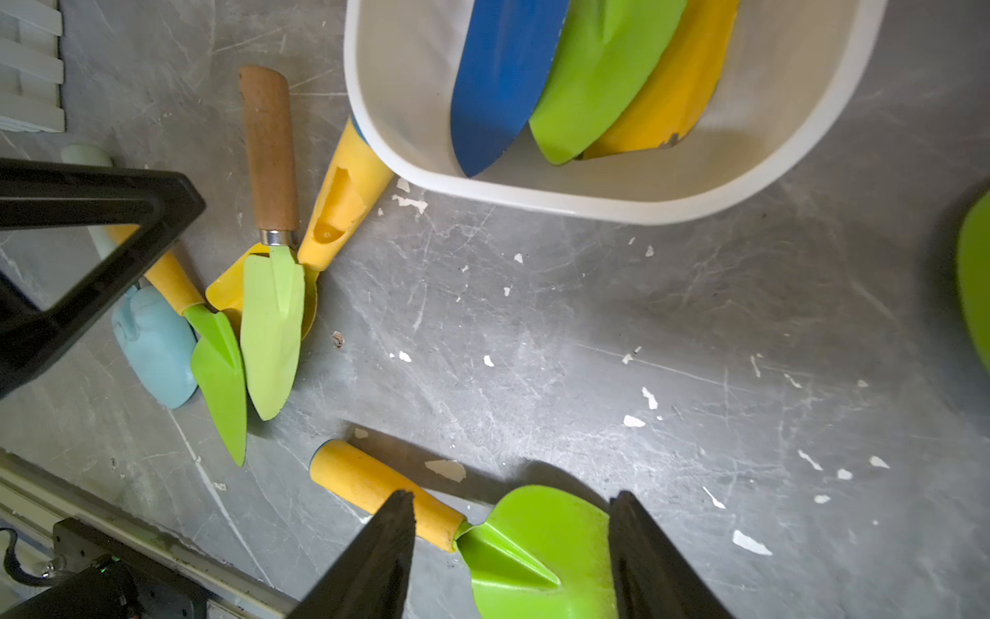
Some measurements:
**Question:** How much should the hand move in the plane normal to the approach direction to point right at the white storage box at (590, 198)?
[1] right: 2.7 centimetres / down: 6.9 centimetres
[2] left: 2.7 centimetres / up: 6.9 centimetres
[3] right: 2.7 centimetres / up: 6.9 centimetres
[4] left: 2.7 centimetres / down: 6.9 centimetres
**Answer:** 3

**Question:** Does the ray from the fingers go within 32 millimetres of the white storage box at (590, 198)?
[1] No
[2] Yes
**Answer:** 1

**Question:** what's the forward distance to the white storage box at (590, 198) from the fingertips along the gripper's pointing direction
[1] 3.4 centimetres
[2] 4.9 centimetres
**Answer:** 2

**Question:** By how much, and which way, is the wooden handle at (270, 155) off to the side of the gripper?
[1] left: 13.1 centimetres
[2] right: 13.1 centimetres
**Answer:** 1

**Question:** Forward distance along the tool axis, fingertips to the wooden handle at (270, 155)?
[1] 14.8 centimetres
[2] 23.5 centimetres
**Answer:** 1

